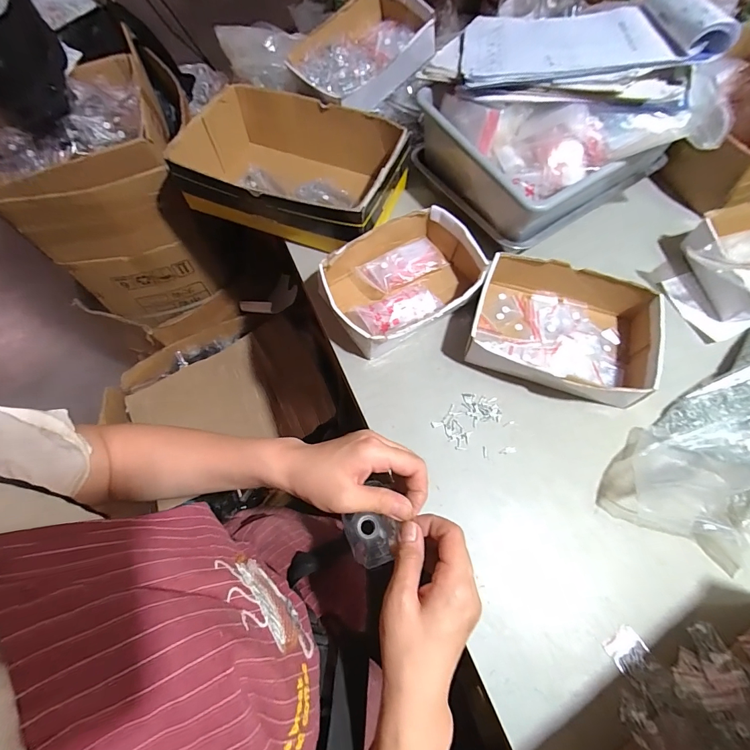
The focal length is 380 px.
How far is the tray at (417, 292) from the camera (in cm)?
58.8
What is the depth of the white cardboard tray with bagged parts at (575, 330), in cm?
55.0
